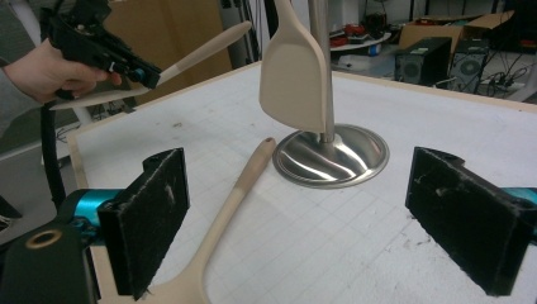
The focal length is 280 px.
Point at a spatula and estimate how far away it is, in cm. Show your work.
Location: (293, 94)
Edge pixels: (292, 126), (296, 17)
Span in pixels = sqrt((296 - 292)**2 + (126 - 17)**2) = 109 px
Real span ~ 10.3 cm
Distance = focal length * real span / span in pixels = 280 * 10.3 / 109 = 26.5 cm
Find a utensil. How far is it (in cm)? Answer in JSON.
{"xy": [184, 290], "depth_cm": 21.9}
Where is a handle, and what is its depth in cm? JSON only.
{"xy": [261, 155], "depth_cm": 35.6}
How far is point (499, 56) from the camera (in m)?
2.21
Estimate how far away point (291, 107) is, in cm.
28.3
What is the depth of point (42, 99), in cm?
37.6
